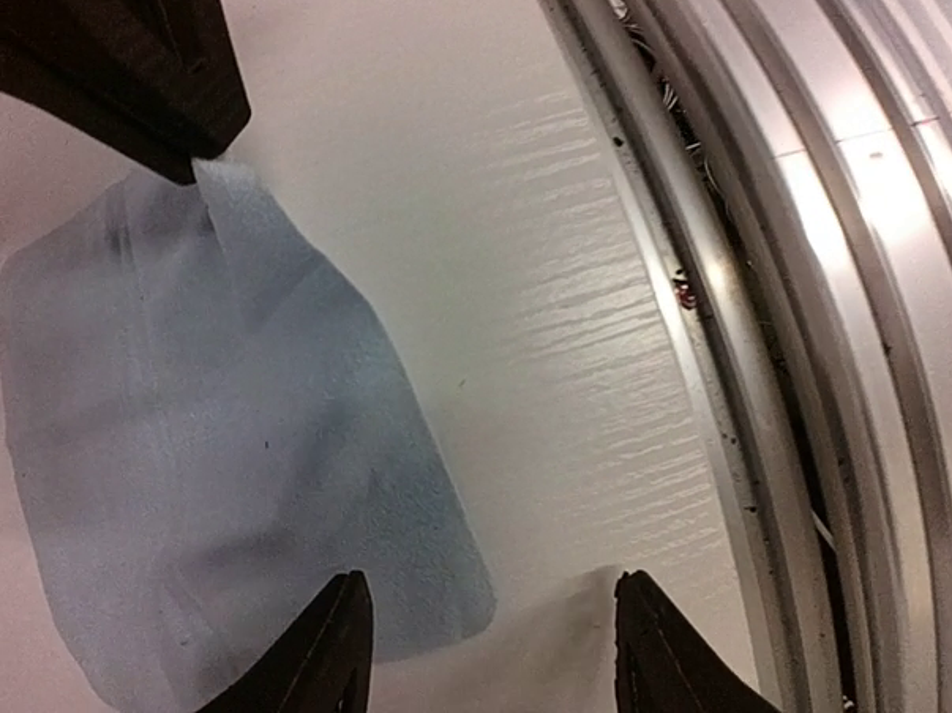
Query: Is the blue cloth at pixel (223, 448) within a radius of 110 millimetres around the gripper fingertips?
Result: yes
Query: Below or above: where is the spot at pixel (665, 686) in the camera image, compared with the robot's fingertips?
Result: below
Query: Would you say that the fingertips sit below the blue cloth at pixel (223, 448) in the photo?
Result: yes
